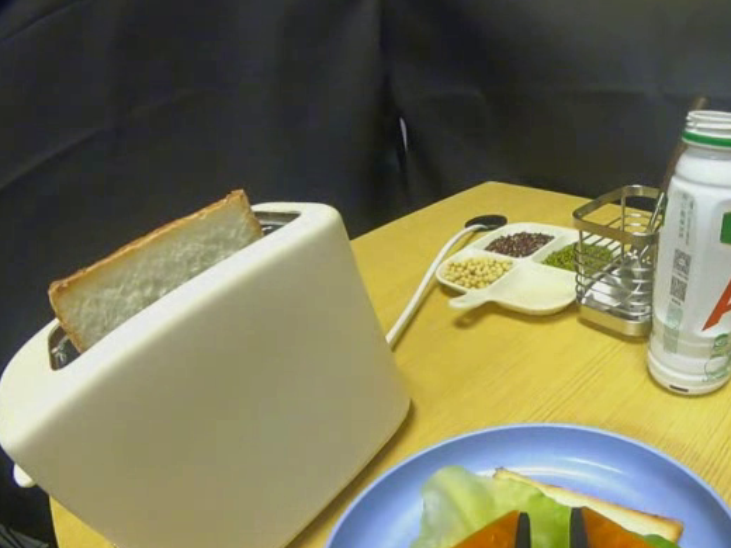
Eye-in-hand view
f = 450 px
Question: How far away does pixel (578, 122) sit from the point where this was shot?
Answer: approx. 0.58m

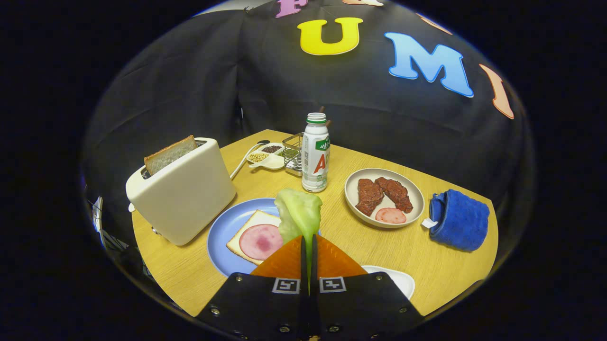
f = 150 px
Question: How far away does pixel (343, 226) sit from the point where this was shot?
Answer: approx. 0.29m

